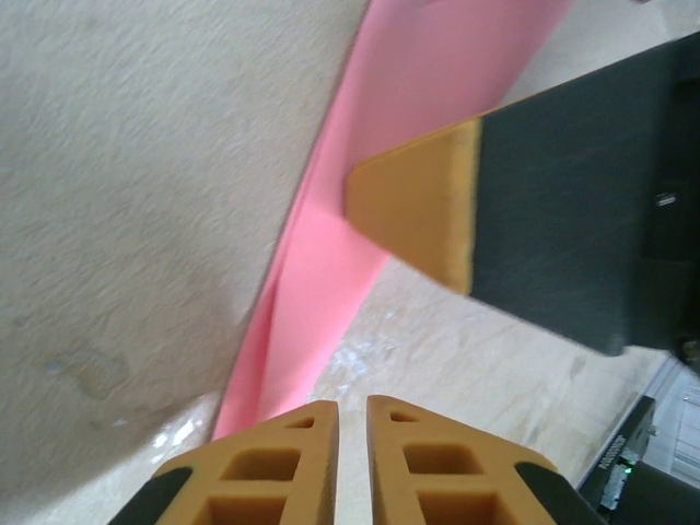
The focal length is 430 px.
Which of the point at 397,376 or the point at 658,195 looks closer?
the point at 658,195

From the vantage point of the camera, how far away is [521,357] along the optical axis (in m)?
0.210

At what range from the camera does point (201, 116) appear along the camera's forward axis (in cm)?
8.6

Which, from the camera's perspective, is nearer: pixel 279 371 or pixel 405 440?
pixel 405 440

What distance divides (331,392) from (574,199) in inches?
3.32

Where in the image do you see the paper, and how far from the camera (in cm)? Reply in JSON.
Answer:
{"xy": [323, 284], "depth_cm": 11.6}

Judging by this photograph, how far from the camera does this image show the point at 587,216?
0.079 metres

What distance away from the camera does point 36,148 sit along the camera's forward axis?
2.73 inches

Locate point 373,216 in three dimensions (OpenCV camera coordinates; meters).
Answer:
(0.007, -0.011, 0.104)

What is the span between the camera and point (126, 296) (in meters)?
0.083

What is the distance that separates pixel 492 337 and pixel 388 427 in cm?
12.5

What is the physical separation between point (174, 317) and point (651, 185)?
0.314ft

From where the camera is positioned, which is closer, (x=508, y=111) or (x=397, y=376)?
(x=508, y=111)

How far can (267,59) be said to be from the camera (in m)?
0.092

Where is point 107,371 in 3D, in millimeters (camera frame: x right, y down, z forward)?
(-47, 22, 84)

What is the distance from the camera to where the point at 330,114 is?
4.18 inches

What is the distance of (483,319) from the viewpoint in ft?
0.584

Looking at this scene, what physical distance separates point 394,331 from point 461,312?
0.038m
